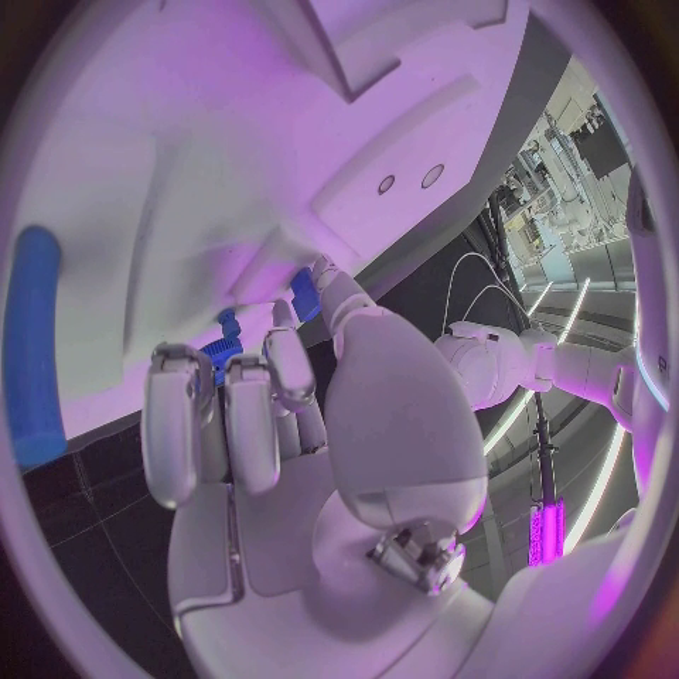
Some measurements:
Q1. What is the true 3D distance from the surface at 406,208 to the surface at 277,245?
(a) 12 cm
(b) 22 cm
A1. a

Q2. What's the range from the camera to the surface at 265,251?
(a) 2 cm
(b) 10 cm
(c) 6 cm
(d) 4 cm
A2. b

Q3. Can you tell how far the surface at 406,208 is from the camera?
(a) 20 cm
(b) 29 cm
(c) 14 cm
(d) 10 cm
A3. c

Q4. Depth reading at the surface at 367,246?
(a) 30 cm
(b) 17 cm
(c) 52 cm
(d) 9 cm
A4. b

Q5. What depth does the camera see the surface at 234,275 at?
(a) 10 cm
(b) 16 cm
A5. a

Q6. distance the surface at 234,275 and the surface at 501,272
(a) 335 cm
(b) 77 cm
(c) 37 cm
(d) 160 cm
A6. b

